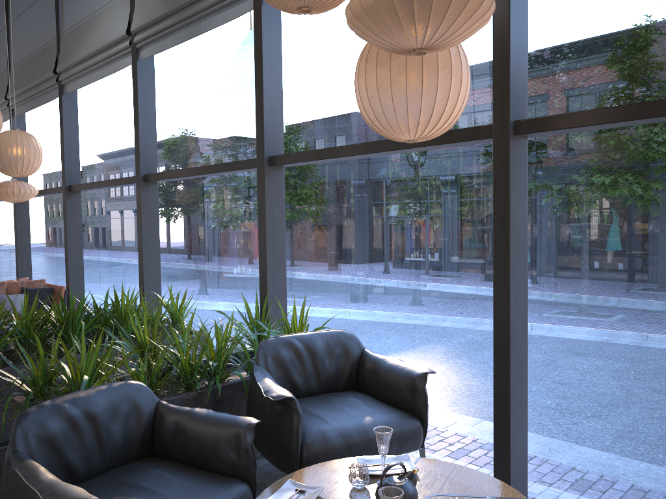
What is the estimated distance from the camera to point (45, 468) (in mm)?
2258

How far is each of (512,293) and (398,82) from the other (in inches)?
57.0

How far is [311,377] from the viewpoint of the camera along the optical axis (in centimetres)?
357

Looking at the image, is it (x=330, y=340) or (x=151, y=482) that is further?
(x=330, y=340)

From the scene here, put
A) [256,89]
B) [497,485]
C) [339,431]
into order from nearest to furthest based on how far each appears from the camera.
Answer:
[497,485] < [339,431] < [256,89]

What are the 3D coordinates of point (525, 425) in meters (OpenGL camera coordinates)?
(1.07, -0.98, -3.21)

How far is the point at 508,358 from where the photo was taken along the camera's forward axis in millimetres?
3074

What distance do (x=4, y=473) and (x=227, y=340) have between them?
159cm

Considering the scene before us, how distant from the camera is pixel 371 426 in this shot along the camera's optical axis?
10.1 feet

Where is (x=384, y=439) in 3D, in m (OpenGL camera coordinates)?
(0.21, -0.78, -2.36)

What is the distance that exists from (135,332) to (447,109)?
2480 mm

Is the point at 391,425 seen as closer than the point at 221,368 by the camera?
Yes

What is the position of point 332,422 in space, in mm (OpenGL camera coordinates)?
(-5, -916, -3061)

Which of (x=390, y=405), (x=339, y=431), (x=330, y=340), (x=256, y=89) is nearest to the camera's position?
(x=339, y=431)

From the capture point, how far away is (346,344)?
12.2 feet

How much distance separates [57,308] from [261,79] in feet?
7.84

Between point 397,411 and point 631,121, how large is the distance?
6.26 ft

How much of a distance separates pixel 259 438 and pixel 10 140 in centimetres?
430

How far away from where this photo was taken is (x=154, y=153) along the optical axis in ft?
19.8

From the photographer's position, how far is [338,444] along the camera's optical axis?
2940 mm

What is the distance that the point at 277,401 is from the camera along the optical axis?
9.72 feet

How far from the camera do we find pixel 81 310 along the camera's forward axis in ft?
15.1

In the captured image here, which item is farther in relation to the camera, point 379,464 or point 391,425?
point 391,425
